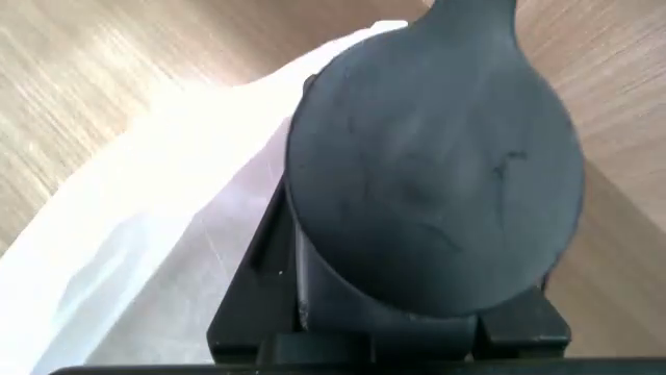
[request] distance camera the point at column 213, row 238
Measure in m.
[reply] 0.269 m
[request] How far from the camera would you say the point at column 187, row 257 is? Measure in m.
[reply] 0.261 m
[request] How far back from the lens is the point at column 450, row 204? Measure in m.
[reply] 0.050 m
